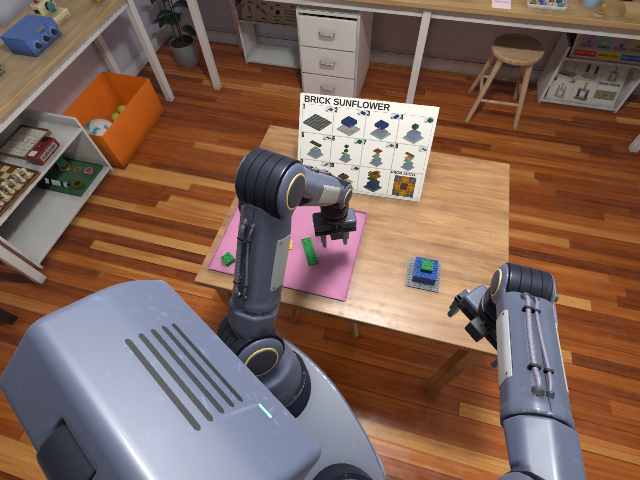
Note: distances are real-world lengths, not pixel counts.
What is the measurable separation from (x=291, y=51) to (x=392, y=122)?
2.187 m

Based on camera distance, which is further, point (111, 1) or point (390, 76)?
point (390, 76)

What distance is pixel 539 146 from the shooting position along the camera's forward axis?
7.826 ft

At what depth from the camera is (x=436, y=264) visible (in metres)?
1.080

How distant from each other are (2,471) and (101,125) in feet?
6.030

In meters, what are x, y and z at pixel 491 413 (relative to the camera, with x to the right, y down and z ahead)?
(0.723, 0.732, 1.590)

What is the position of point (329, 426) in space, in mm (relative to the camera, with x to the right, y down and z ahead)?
(21, 405, 819)

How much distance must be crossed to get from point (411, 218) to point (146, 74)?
2.663m

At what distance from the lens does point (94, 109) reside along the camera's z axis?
2.536 meters

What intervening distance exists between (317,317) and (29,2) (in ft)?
7.548

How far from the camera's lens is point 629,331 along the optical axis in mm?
1751

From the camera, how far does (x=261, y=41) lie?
3.016 meters

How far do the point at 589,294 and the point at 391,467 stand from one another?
4.168 ft

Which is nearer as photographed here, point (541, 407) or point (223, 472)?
point (223, 472)

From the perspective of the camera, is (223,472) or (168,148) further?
(168,148)

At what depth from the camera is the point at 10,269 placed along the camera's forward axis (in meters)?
2.043

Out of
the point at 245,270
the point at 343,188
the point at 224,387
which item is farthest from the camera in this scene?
the point at 343,188

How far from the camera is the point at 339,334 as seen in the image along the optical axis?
1.791m

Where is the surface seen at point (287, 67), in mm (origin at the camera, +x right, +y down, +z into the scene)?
(-251, -1333, 2913)

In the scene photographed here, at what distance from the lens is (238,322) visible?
679 millimetres

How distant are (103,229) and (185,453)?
230.2 centimetres

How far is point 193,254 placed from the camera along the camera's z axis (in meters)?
2.053

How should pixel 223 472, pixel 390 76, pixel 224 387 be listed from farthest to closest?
pixel 390 76 → pixel 224 387 → pixel 223 472
